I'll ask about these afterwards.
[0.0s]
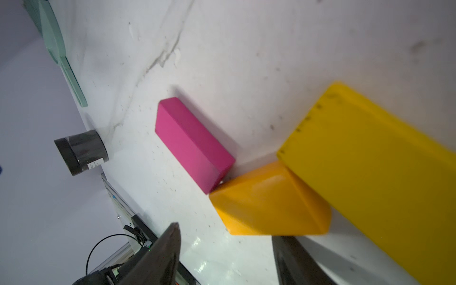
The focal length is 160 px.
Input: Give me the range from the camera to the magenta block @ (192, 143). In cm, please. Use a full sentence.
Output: The magenta block @ (192, 143) lies at roughly 9 cm from the camera.
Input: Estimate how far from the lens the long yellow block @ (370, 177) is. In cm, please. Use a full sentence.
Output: The long yellow block @ (370, 177) lies at roughly 5 cm from the camera.
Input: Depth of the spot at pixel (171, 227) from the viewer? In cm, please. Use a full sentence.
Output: The camera is separated from the spot at pixel (171, 227) by 9 cm.
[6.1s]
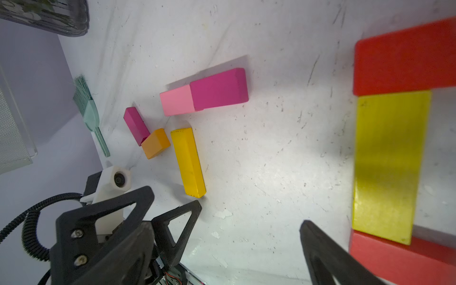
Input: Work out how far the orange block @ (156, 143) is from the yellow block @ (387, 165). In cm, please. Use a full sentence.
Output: Between the orange block @ (156, 143) and the yellow block @ (387, 165), the distance is 26 cm.
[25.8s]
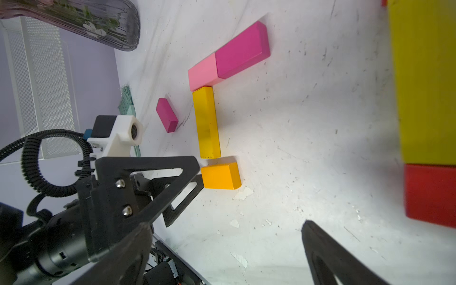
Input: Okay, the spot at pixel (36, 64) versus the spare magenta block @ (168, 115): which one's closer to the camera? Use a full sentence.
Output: Of the two, the spot at pixel (36, 64) and the spare magenta block @ (168, 115), the one nearest the camera is the spare magenta block @ (168, 115).
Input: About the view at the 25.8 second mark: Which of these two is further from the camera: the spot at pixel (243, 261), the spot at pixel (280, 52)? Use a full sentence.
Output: From the camera's viewpoint, the farther of the spot at pixel (243, 261) and the spot at pixel (280, 52) is the spot at pixel (243, 261).
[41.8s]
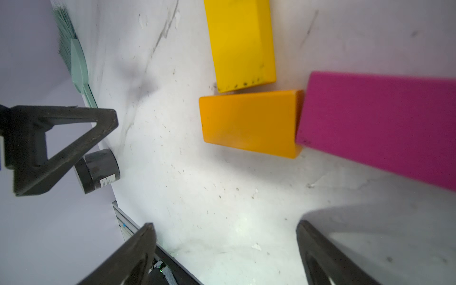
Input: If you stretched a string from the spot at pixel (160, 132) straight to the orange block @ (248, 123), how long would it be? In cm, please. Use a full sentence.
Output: The distance from the spot at pixel (160, 132) to the orange block @ (248, 123) is 13 cm.
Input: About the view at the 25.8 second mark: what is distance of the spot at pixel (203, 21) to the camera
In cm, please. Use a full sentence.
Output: The range from the camera to the spot at pixel (203, 21) is 22 cm.
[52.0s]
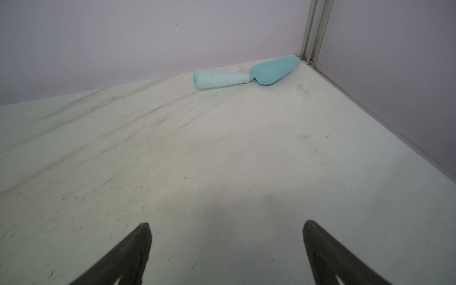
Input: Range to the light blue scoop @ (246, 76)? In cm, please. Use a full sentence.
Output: As far as I can tell, the light blue scoop @ (246, 76) is 30 cm from the camera.
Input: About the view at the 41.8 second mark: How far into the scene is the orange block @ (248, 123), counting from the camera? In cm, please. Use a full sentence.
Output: As far as I can tell, the orange block @ (248, 123) is 8 cm from the camera.
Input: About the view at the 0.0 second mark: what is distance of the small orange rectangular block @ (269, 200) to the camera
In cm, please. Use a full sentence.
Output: The small orange rectangular block @ (269, 200) appears at a camera distance of 7 cm.
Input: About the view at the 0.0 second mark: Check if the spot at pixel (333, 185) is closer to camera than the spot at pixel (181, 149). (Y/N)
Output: Y.
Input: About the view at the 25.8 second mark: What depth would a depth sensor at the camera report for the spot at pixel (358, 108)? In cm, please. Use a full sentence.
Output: The camera depth at the spot at pixel (358, 108) is 12 cm.
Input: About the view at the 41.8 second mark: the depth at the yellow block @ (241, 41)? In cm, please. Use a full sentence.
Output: The picture puts the yellow block @ (241, 41) at a depth of 8 cm.
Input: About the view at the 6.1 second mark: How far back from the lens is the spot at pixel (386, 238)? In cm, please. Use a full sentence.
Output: Seen from the camera, the spot at pixel (386, 238) lies at a depth of 11 cm.
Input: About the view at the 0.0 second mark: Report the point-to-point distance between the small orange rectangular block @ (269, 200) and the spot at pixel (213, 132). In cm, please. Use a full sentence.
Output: As the crow flies, the small orange rectangular block @ (269, 200) to the spot at pixel (213, 132) is 5 cm.
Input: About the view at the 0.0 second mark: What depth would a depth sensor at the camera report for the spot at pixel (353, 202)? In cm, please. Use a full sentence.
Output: The z-distance from the camera to the spot at pixel (353, 202) is 5 cm.
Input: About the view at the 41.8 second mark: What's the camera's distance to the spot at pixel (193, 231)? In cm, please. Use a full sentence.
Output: Seen from the camera, the spot at pixel (193, 231) lies at a depth of 19 cm.
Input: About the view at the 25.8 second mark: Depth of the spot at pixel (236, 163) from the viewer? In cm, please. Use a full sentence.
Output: The spot at pixel (236, 163) is at a depth of 20 cm.
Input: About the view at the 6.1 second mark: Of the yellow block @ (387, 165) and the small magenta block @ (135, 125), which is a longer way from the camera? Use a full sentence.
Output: Out of the yellow block @ (387, 165) and the small magenta block @ (135, 125), the one further from the camera is the small magenta block.
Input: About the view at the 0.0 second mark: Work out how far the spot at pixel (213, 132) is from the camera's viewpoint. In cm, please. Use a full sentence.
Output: Measured from the camera, the spot at pixel (213, 132) is 10 cm away.
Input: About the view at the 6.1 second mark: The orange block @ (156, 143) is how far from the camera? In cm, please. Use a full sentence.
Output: From where the picture was taken, the orange block @ (156, 143) is about 25 cm away.
